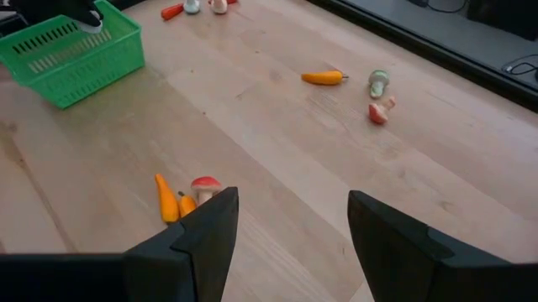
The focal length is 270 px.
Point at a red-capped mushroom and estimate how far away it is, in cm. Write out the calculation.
Position in the image: (378, 110)
Opposite edges: (369, 116), (391, 108)
Size in pixels = sqrt((391 - 369)**2 + (116 - 108)**2) = 23 px
Real size ~ 2.7 cm
Distance = focal length * real size / size in pixels = 270 * 2.7 / 23 = 31.7 cm
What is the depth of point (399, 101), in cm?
35.5
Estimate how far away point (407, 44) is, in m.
0.413
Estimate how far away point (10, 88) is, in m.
0.373
